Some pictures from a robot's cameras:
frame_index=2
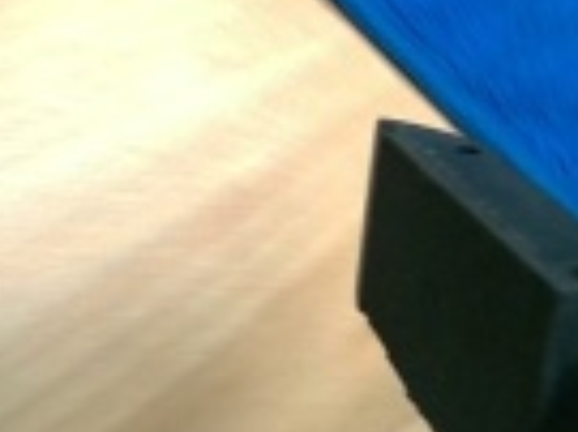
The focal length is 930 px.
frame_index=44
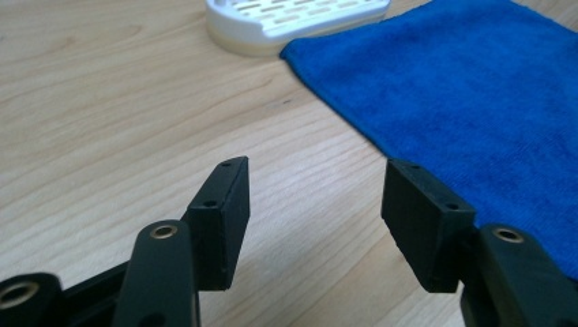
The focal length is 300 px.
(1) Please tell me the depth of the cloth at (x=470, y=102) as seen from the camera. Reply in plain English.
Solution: 19.9cm or so.
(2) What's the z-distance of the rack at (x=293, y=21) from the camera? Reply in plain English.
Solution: I'd say 21.1cm.
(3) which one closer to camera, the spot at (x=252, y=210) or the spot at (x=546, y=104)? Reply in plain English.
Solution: The closer one is the spot at (x=252, y=210).
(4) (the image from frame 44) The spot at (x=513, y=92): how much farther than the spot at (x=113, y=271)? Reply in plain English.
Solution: Estimated 14.8cm.
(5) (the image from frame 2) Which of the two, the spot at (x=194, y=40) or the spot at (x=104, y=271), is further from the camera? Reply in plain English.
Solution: That's the spot at (x=194, y=40).
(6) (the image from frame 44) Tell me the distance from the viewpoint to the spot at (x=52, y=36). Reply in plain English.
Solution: It's roughly 19.0cm from the lens.
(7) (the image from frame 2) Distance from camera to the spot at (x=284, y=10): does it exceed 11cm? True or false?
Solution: True
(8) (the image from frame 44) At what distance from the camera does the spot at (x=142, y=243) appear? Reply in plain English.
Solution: It's 6.4cm away.
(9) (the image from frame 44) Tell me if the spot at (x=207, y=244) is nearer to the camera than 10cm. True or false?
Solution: True
